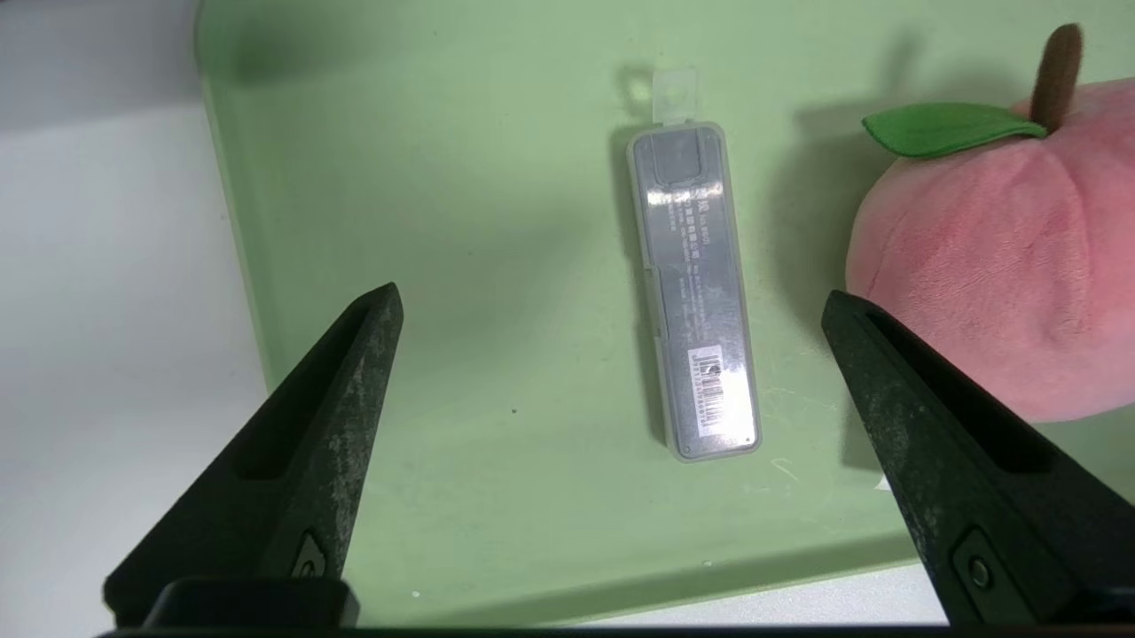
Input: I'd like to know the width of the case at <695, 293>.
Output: Around 1.4 inches across.
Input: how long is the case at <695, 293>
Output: I'd guess 4.9 inches.
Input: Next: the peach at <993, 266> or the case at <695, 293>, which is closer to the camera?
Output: Going with the peach.
